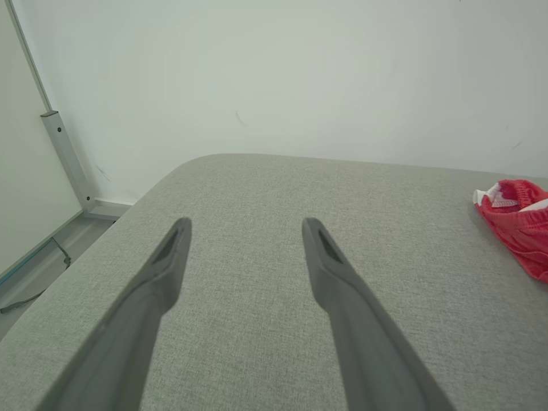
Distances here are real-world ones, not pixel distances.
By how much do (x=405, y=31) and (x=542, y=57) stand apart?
0.23 meters

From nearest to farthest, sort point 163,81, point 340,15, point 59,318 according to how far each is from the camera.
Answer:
point 59,318, point 340,15, point 163,81

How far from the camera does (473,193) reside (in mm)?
370

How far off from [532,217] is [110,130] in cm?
81.5

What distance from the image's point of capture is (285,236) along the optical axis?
0.29 metres

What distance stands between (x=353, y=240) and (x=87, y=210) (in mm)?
804

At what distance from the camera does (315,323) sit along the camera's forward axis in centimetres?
21.8

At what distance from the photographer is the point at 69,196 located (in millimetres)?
724

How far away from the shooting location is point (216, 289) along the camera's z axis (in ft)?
0.80

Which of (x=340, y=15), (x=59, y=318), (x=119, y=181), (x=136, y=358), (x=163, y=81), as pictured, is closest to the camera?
(x=136, y=358)

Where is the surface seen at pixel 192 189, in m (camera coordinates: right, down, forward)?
(-0.118, -0.023, 0.390)

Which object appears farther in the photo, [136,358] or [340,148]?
[340,148]

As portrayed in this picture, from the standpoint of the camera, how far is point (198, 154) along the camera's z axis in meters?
0.69

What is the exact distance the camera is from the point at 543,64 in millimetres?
486

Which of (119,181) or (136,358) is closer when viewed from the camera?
(136,358)

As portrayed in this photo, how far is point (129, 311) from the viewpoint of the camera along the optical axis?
6.4 cm

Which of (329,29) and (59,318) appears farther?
(329,29)

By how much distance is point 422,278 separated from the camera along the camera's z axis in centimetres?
24.9

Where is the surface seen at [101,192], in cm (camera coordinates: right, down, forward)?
(-53.7, -3.9, 81.3)

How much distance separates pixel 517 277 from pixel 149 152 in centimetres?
73.1

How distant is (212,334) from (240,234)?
0.11 meters

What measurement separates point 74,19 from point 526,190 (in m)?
0.84

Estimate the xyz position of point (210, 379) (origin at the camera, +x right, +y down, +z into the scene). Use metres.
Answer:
(-0.043, 0.120, 0.188)
